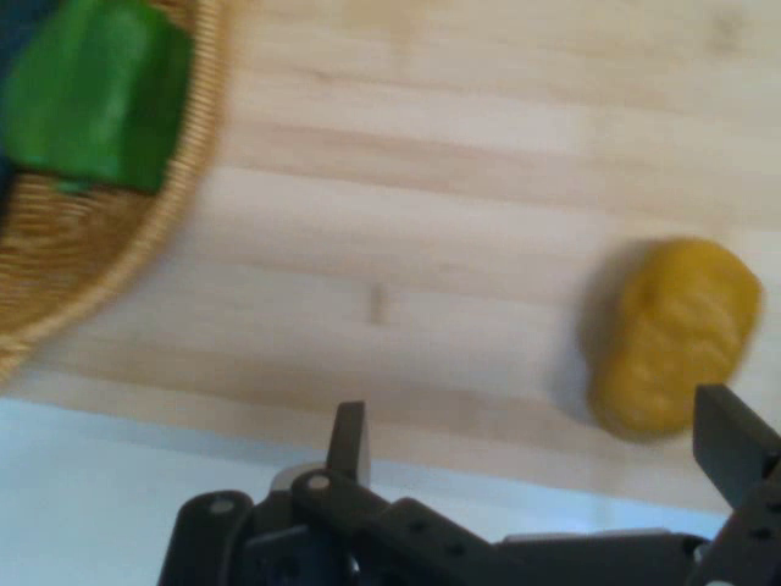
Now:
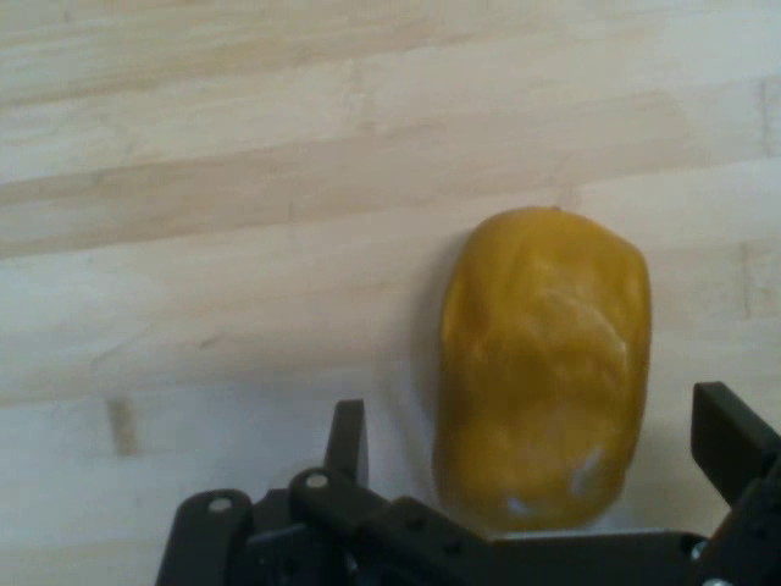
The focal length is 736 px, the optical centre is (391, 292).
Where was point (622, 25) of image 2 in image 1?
out of view
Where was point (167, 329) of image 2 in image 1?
[425, 251]
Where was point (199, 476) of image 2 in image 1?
[419, 349]
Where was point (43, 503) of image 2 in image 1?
[314, 340]
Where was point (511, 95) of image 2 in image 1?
[700, 157]
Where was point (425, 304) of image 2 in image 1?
[600, 278]
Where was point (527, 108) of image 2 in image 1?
[709, 167]
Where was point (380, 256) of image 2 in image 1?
[579, 240]
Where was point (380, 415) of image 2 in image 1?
[548, 342]
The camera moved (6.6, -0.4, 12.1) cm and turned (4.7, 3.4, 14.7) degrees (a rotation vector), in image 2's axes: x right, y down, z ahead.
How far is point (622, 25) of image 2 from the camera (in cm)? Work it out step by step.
In image 1: out of view, so can't triangulate
Estimated depth ≈ 22.3 cm
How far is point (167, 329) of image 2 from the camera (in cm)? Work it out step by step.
In image 1: (425, 251)
Lens distortion: small
Without the rotation = (425, 251) rotated by (-4.7, -3.4, -14.7) degrees = (378, 309)
Disparity in x = 378 - 167 = 211 px
Pixels from centre = 378 - 391 = -13 px
Depth = (focal length * move right - pixels from centre * move ahead) / disparity = (736 * 6.6 - (-13) * 12.1) / 211 = (4857.6 - (-157.3)) / 211 = 5014.9 / 211 = 23.8 cm
